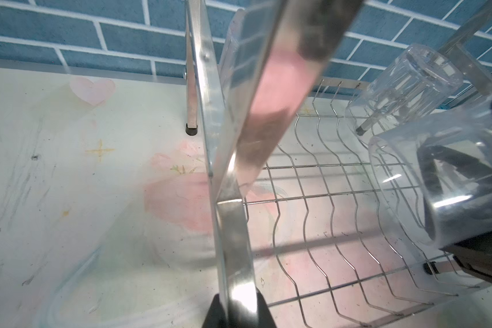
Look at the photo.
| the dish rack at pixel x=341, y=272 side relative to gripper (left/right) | Right |
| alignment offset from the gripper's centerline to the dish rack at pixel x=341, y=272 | 13.1 centimeters right / 10.7 centimeters down |
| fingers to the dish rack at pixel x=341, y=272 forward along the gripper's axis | 10.9 centimeters |
